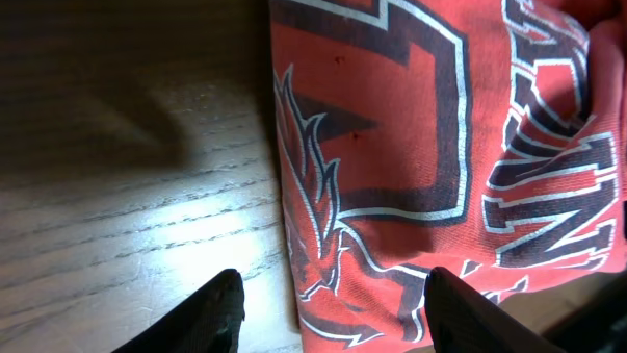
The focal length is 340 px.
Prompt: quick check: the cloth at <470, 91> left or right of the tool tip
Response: right

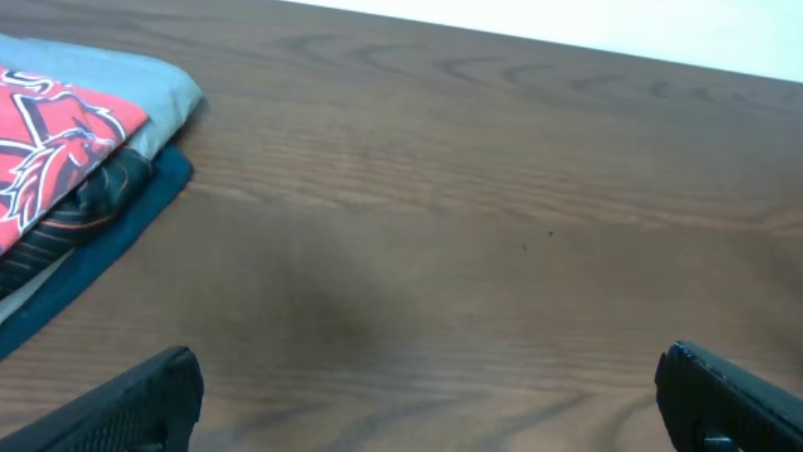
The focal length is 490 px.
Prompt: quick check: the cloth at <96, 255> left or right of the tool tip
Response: left

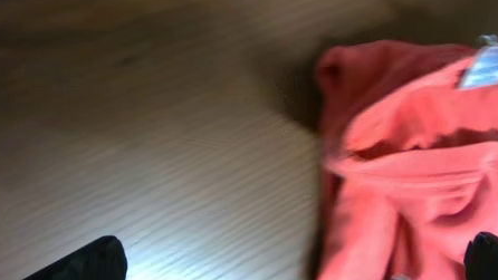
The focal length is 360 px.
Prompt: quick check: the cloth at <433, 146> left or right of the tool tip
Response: right

